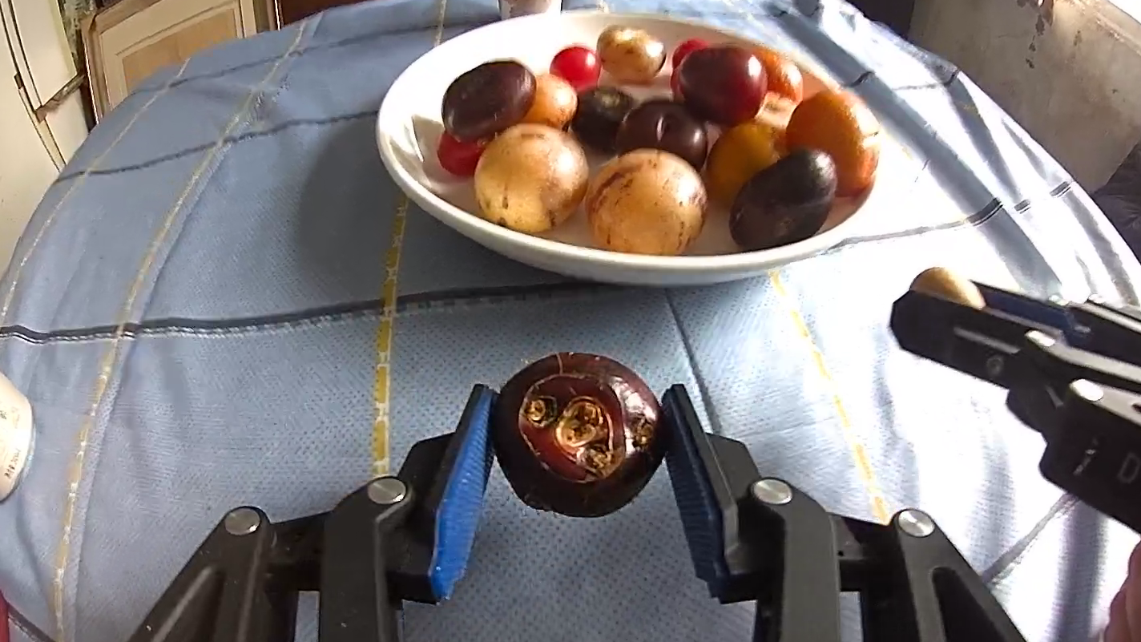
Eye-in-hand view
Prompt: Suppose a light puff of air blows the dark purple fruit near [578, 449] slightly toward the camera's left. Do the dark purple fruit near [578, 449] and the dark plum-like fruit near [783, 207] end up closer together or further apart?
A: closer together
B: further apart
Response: B

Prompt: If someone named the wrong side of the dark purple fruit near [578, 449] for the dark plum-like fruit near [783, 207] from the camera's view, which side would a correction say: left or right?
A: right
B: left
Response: A

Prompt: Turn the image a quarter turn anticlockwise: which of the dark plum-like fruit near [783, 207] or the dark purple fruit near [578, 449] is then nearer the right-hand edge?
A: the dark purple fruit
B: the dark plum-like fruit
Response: A

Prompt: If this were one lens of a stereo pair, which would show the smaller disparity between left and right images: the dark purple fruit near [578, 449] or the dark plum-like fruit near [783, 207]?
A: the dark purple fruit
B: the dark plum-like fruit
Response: B

